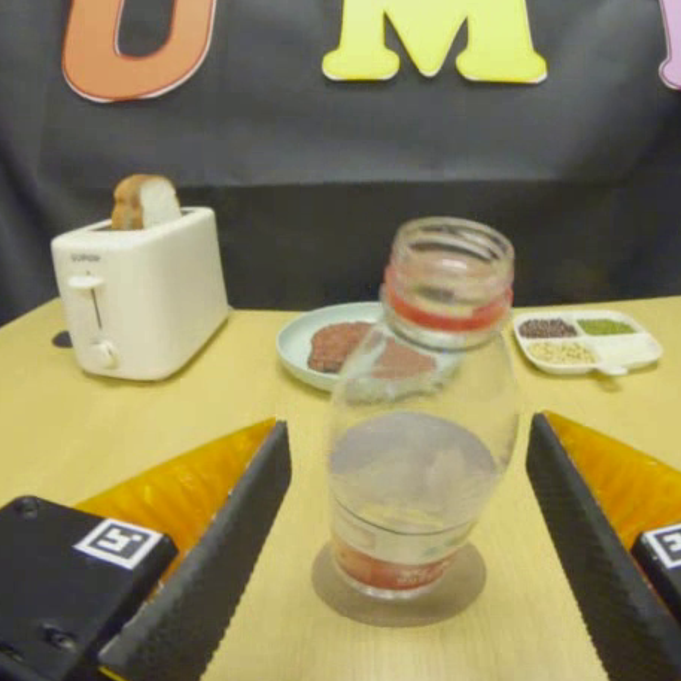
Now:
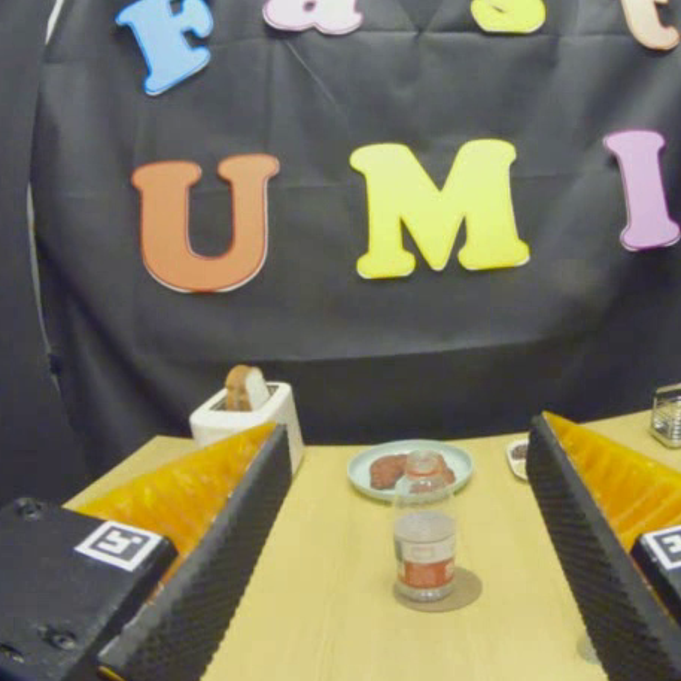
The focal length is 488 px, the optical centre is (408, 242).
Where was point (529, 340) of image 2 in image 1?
[543, 180]
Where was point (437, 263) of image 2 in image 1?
[428, 67]
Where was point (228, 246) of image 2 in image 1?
[163, 43]
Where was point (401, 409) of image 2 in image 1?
[367, 257]
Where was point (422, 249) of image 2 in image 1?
[409, 49]
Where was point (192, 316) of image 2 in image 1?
[110, 132]
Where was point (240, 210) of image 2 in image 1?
[184, 3]
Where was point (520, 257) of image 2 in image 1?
[536, 72]
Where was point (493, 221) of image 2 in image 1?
[503, 28]
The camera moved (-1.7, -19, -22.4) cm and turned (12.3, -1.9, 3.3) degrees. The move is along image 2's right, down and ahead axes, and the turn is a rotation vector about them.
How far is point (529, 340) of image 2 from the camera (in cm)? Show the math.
In image 1: (543, 180)
Lens distortion: too large to triangulate
Estimated depth ≈ 94.2 cm
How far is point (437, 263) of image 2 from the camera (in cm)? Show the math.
In image 1: (428, 67)
Lens distortion: too large to triangulate
Estimated depth ≈ 95.5 cm
